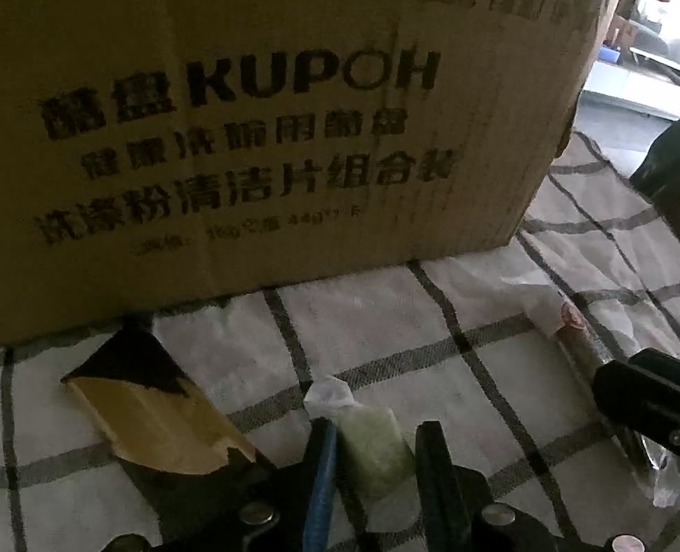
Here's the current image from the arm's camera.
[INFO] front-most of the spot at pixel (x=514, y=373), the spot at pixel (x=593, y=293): the spot at pixel (x=514, y=373)
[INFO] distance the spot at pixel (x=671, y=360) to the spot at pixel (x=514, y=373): 0.060 metres
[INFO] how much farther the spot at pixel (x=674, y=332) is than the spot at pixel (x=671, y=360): 0.044 metres
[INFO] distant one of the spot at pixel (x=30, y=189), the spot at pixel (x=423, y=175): the spot at pixel (x=423, y=175)
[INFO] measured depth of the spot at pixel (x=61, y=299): 0.128 metres
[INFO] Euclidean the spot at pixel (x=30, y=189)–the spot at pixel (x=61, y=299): 0.048 metres
